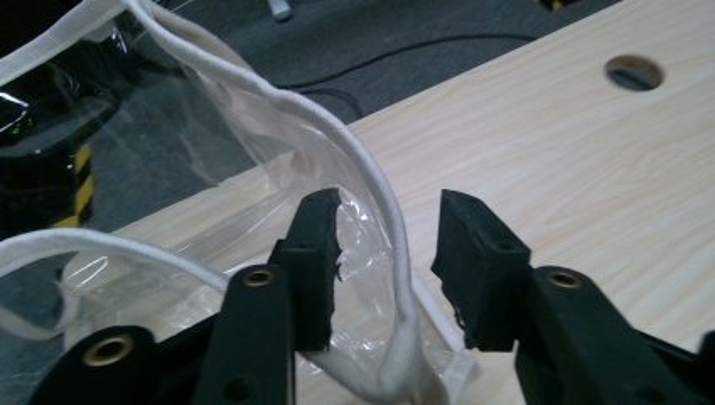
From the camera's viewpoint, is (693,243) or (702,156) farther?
(702,156)

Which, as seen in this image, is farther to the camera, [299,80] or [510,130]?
[299,80]

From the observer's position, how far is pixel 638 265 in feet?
0.858

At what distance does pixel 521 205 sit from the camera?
0.971ft

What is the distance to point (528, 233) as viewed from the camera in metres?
0.284

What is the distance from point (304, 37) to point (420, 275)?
54.34 inches

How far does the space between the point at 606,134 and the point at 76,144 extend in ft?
5.206

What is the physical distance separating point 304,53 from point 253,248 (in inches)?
49.26

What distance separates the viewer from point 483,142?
33.0 cm

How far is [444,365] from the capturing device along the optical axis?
0.246 meters

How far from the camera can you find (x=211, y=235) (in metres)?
0.320

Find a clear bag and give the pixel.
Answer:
(253, 159)

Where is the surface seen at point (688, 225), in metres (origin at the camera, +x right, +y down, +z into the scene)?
(0.247, 0.017, 0.271)

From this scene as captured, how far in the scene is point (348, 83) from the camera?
1.290 m

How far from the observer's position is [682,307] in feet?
0.804

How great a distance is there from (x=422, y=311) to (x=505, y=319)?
193 mm

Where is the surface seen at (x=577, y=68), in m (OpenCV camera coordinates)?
(0.216, -0.132, 0.357)

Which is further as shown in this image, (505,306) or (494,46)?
(494,46)
